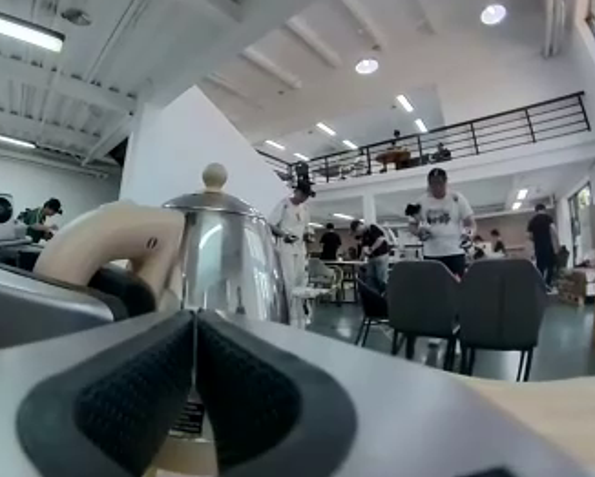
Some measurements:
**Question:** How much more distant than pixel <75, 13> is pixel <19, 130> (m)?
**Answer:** It's 1.7 m farther away.

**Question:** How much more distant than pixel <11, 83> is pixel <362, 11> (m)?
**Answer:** It's 3.3 m farther away.

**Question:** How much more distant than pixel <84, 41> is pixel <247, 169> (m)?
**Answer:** It's 3.3 m farther away.

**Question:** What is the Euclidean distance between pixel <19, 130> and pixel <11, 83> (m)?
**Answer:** It comes to 1.5 m.

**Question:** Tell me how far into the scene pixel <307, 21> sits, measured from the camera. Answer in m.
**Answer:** Roughly 5.2 m from the viewpoint.

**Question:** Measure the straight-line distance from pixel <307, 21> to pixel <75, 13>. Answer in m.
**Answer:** approx 5.7 m

